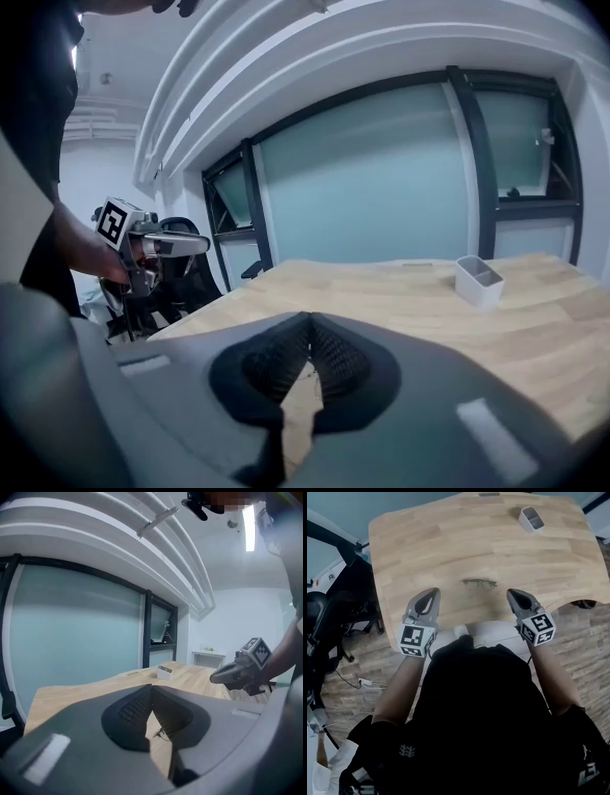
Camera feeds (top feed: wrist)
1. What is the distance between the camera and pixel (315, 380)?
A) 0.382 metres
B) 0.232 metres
B
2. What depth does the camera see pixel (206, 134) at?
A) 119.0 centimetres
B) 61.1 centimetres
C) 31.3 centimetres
A
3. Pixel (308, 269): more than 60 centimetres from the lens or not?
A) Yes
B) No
A
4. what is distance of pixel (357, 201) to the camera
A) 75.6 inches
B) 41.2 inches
B
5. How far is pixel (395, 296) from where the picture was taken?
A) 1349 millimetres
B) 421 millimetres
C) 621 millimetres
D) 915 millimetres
B
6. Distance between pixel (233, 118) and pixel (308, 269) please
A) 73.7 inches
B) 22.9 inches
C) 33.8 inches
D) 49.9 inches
D
